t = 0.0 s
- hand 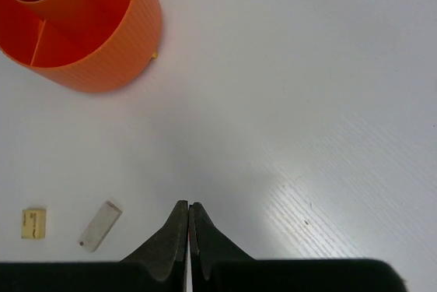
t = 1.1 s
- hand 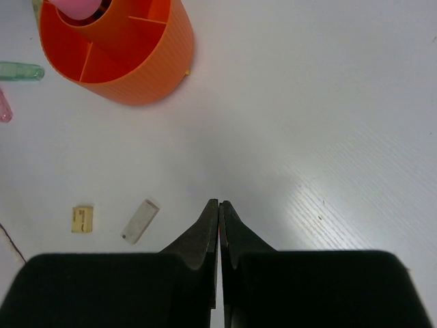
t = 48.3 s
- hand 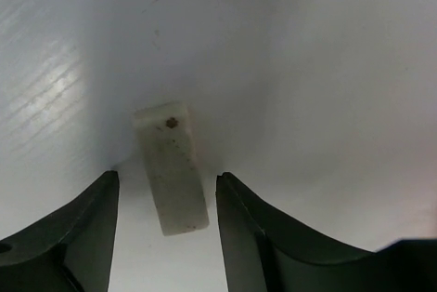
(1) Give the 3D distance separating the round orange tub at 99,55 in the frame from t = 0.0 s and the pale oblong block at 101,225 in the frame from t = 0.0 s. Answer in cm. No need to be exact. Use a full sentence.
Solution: The straight-line distance between the round orange tub at 99,55 in the frame from t = 0.0 s and the pale oblong block at 101,225 in the frame from t = 0.0 s is 17 cm.
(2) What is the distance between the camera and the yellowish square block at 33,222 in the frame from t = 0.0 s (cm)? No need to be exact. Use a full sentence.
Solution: The distance from the camera to the yellowish square block at 33,222 in the frame from t = 0.0 s is 34 cm.
